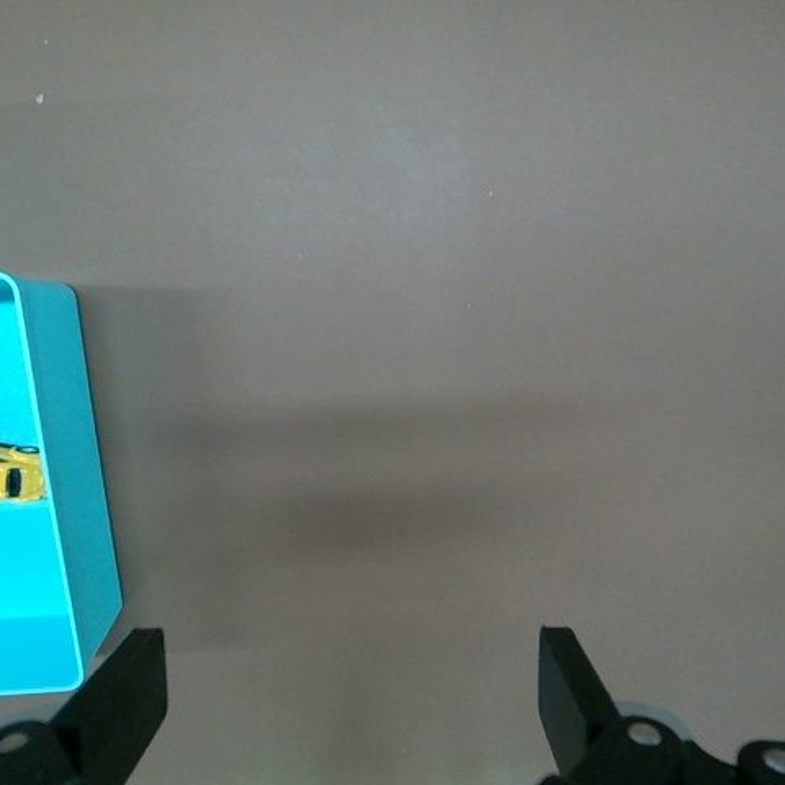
### I need the approach-axis distance from the fingertips to the tray at column 77, row 476. In m, please.
0.340

### Looking at the gripper, is the tray at column 77, row 476 off to its left or its right?
left

